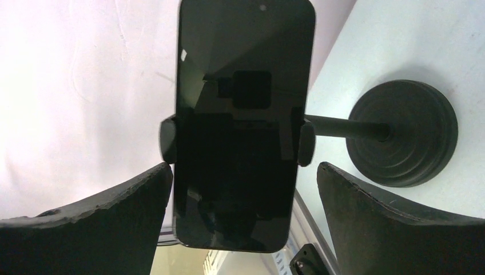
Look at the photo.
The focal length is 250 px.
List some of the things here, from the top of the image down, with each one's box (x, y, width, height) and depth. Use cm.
black smartphone: [173, 0, 142, 253]; 12.8 cm
black phone stand: [160, 80, 298, 107]; 24.3 cm

